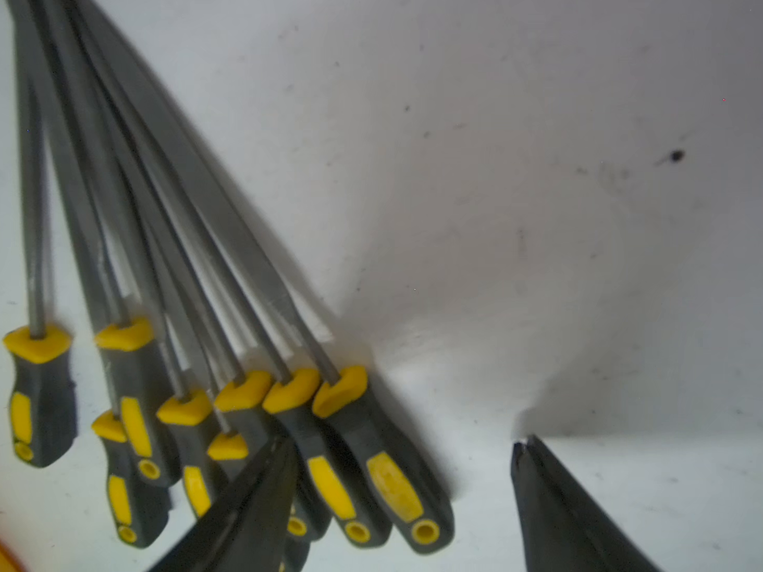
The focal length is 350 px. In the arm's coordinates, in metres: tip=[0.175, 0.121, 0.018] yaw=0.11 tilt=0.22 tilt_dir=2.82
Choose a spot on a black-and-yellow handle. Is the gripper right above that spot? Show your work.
Black-and-yellow handle: pixel (41, 401)
Going straight down, the gripper lands at: (407, 412)
Offset right in the picture ≈ -0.135 m
Offset up in the picture ≈ -0.012 m (measured in the arm's xy plane; from this camera angle, the point appears above the landing spot)
Picture right, in the arm's axes = (cos(yaw), sin(yaw)) = (cos(0.11), sin(0.11)) = (0.994, 0.110)
Picture up, in the arm's axes = (-sin(yaw), cos(yaw)) = (-0.110, 0.994)
Move = offset right · picture right + offset up · picture up = -0.135 · (0.994, 0.110) + (-0.012) · (-0.110, 0.994) = (-0.133, -0.027) m
Target = tip + move = (0.175, 0.121) + (-0.133, -0.027) = (0.042, 0.094) m
Length of the move = √((-0.133)² + (-0.027)²) = 0.136 m
Lined up (within 0.02 m)? 0.136 ≥ 0.02, so no
